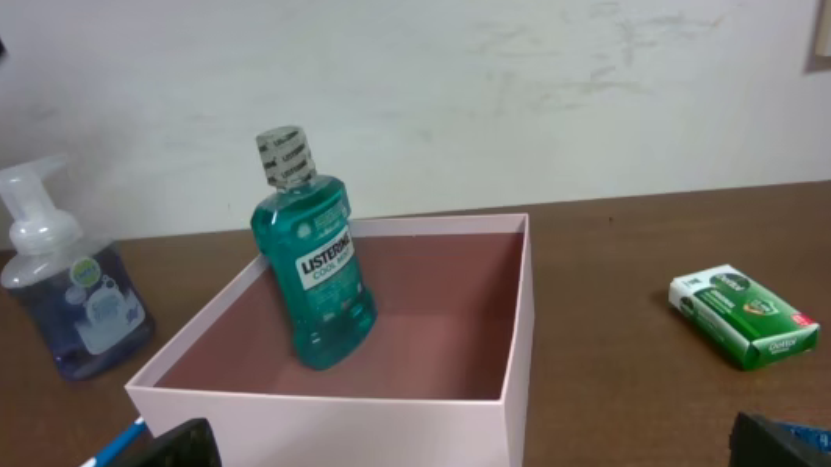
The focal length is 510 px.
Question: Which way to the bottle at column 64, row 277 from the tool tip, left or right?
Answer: Confirmed: left.

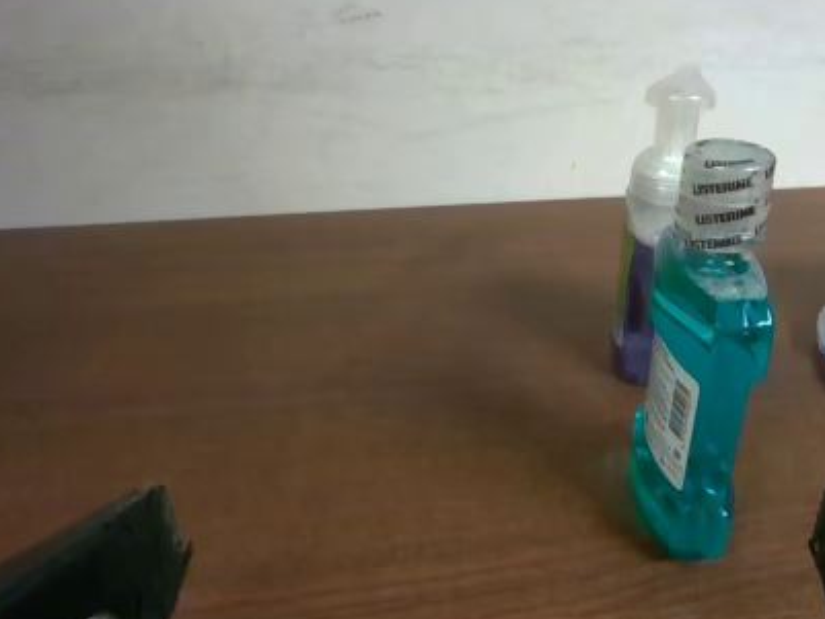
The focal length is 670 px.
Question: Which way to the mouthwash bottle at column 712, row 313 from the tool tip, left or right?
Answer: Confirmed: right.

